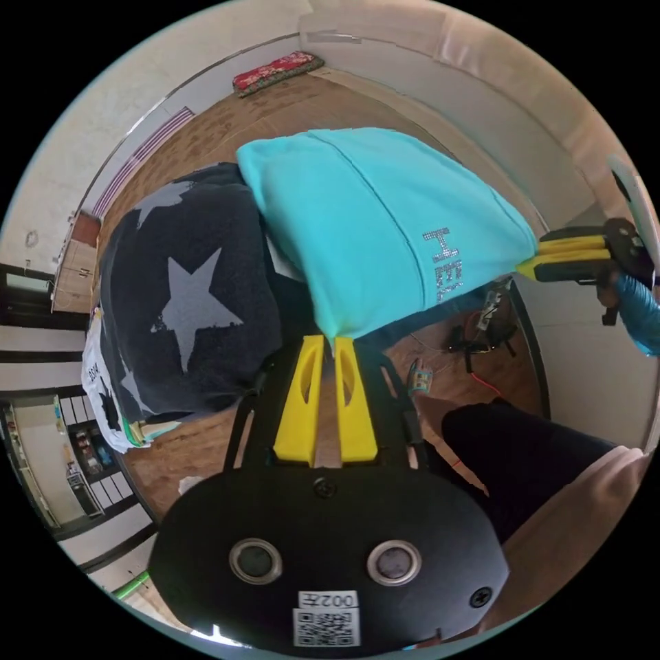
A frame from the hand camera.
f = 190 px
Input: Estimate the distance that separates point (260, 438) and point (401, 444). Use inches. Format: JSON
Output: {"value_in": 2.1}
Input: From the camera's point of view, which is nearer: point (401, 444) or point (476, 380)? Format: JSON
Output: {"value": "point (401, 444)"}
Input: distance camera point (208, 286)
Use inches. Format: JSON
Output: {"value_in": 5.5}
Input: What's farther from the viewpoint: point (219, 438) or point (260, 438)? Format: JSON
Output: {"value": "point (219, 438)"}
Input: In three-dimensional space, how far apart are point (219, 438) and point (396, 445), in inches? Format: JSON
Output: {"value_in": 54.3}
